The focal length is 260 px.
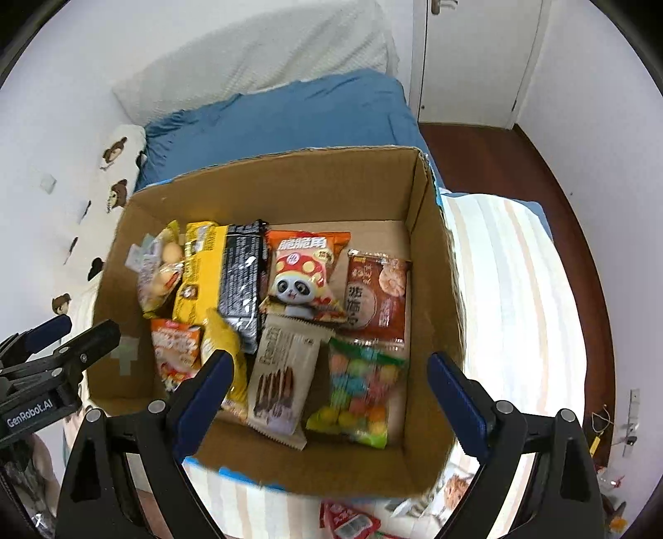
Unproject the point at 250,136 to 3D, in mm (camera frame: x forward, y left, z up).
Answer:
(1064, 405, 724)

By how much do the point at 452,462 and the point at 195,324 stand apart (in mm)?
343

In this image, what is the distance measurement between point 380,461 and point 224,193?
33.8 centimetres

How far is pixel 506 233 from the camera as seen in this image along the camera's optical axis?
29.2cm

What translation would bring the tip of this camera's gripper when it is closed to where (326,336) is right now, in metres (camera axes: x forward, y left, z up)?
(0.135, 0.008, -0.020)

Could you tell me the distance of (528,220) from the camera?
30.1 centimetres

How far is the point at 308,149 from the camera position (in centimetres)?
21.8

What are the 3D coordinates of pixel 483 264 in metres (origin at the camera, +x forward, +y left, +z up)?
(0.282, -0.191, 0.023)

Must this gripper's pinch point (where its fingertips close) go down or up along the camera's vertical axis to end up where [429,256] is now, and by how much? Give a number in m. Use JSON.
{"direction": "up", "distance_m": 0.061}

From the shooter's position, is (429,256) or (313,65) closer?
(429,256)

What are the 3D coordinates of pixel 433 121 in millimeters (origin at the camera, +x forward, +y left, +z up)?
(1778, -883, 1408)

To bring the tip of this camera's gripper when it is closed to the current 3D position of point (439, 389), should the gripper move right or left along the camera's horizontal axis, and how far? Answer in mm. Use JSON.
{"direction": "right", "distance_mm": 44}

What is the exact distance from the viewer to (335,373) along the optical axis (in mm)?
252

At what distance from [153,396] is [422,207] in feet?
1.526

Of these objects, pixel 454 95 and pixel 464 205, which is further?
pixel 454 95

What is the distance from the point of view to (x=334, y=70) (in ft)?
3.933

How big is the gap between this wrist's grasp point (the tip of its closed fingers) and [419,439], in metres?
0.140

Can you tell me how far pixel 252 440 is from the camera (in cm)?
23.2

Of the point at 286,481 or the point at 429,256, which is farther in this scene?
the point at 429,256

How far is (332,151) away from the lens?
0.215 metres

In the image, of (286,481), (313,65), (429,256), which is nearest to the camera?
(286,481)

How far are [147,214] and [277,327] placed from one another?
0.892ft

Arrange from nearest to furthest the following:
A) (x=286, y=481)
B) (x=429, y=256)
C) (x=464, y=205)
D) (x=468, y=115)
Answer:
(x=286, y=481), (x=429, y=256), (x=464, y=205), (x=468, y=115)

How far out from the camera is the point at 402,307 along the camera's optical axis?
27.7 cm

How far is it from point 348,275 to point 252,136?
1.126m

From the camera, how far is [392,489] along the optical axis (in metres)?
0.145

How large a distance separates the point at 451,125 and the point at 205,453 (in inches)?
94.40
